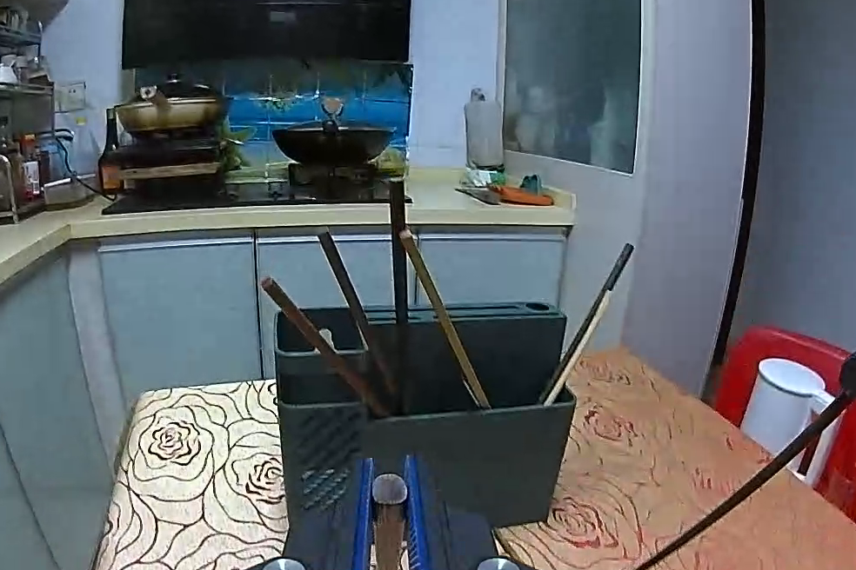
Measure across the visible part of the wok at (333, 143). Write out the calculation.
Physical span: about 28.7 cm
Endpoints: (275, 141), (387, 145)
Span in the image = sqrt((387 - 275)^2 + (145 - 141)^2) = 112 px
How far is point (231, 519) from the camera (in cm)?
40.5
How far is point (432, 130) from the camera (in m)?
1.652
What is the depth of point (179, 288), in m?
1.145
